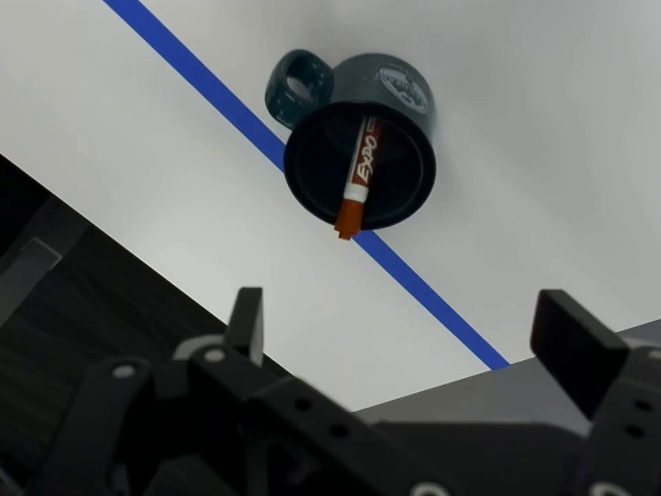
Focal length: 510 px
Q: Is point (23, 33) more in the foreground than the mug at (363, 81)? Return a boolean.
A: False
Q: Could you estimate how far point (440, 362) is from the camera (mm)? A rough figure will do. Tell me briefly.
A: Depth: 599 millimeters.
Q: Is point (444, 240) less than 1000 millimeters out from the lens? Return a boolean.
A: True
